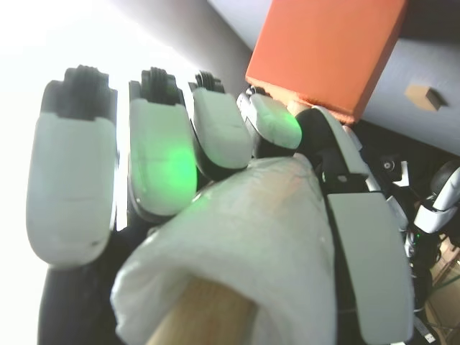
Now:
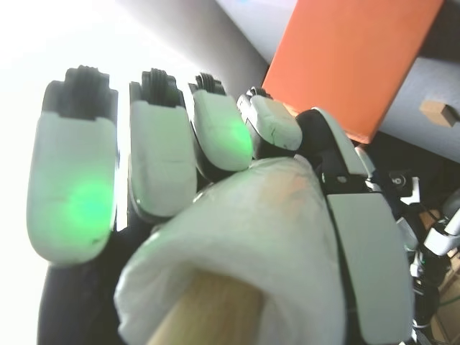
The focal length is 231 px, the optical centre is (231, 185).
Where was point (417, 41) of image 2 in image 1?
[397, 18]
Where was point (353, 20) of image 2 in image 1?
out of view
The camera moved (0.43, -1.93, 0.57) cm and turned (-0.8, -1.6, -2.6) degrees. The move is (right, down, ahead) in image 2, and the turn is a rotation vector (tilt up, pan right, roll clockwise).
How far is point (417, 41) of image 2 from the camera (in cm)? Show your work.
Same point in image 1: (397, 18)
Lens distortion: too large to triangulate
Depth ≈ 13.6 cm
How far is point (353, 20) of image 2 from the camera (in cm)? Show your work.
Same point in image 1: out of view, so can't triangulate
Depth ≈ 14.7 cm
